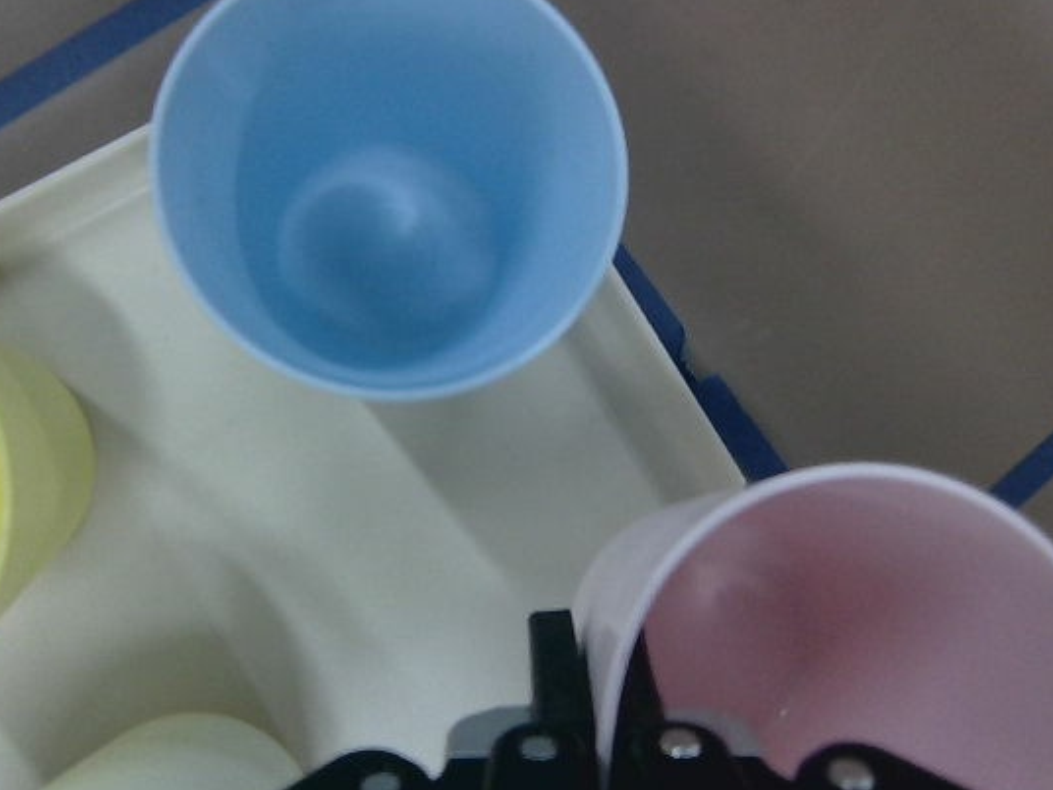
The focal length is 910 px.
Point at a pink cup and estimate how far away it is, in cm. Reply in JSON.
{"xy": [859, 635], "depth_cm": 19.3}
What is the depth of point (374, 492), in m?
0.225
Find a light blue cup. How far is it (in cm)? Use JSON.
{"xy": [389, 166], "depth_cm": 22.6}
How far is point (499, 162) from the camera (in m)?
0.203
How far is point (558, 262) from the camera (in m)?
0.174
